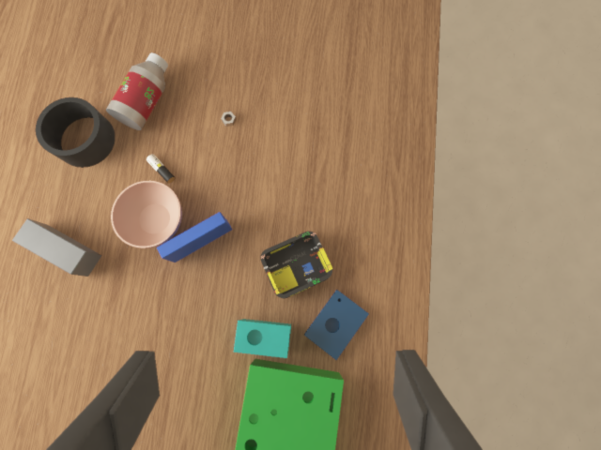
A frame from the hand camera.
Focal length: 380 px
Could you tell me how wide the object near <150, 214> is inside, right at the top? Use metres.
0.09
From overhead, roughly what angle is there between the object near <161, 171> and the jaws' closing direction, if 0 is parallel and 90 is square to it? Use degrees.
47
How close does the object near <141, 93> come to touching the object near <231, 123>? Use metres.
0.10
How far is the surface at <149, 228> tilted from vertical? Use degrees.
88
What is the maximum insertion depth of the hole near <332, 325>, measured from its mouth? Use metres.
0.01
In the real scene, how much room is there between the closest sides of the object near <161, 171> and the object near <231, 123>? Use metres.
0.11
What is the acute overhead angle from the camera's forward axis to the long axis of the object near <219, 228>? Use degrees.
58
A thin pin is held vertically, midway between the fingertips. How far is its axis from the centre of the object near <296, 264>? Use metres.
0.08
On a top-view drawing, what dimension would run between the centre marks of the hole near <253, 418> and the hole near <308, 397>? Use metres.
0.07
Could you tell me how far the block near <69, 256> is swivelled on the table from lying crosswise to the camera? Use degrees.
28
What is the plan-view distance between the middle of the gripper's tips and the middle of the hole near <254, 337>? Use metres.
0.05
